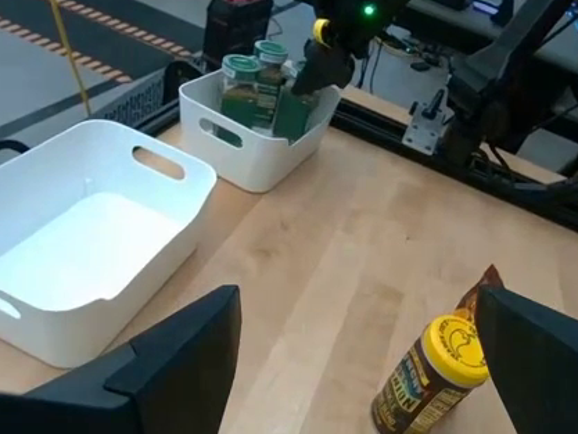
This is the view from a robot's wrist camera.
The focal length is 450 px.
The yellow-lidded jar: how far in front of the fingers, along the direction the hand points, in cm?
Along the gripper's pointing direction, the yellow-lidded jar lies ahead of the fingertips by 14.1 cm.
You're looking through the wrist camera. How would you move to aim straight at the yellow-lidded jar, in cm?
Aiming the tool tip at the yellow-lidded jar without moving forward requires 7.0 cm right and 12.2 cm down.
